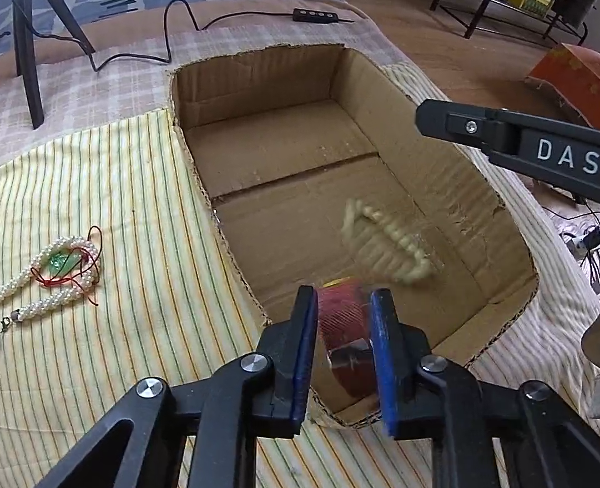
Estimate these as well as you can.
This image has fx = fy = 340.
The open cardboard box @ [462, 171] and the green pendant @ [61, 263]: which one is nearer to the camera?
The green pendant.
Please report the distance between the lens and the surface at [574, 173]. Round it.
Approx. 6 centimeters.
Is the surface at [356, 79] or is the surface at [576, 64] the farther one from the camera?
The surface at [576, 64].
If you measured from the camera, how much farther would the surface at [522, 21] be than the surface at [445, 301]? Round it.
Approx. 154 centimeters.
